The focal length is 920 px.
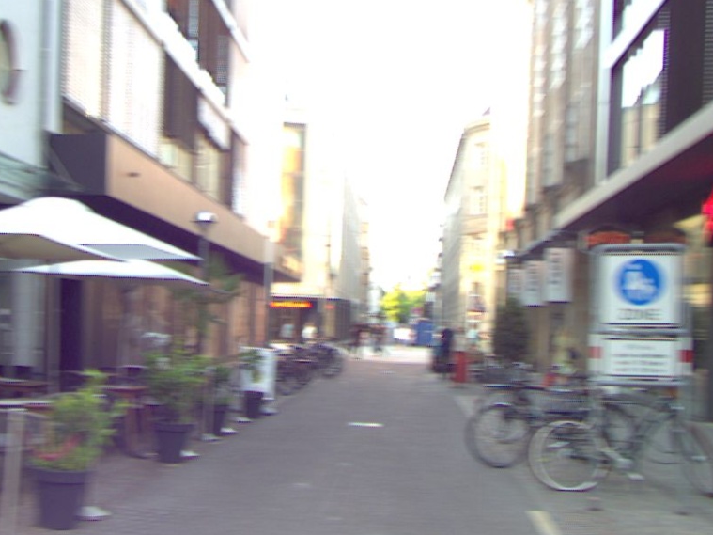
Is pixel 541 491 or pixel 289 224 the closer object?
pixel 541 491

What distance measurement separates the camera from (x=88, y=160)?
15.9 m

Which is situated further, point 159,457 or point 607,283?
point 159,457

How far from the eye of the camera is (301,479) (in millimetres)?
8649

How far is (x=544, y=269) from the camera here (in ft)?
89.2

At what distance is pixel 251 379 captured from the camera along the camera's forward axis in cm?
1676

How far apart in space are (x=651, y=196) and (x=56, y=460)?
15425 millimetres

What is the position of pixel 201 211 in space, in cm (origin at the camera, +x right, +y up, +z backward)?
(-311, 109, -1833)

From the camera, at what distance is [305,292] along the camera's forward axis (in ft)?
241

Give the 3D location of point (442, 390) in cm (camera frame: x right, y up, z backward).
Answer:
(189, -272, -2167)

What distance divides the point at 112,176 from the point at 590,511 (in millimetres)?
11095

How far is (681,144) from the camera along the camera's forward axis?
14.1m

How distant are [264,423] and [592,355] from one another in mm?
6599

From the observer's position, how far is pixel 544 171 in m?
36.5

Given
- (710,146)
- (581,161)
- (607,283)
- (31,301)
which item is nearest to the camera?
(607,283)

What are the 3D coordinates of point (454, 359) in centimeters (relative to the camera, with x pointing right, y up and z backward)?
(258, -246, -2618)

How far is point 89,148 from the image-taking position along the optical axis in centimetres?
1587

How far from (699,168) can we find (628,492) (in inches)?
354

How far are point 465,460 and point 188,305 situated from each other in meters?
9.10

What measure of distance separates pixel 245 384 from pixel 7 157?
17.6ft

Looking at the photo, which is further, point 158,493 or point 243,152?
point 243,152

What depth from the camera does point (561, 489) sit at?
853 centimetres

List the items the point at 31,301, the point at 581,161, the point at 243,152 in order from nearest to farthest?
the point at 31,301 → the point at 581,161 → the point at 243,152
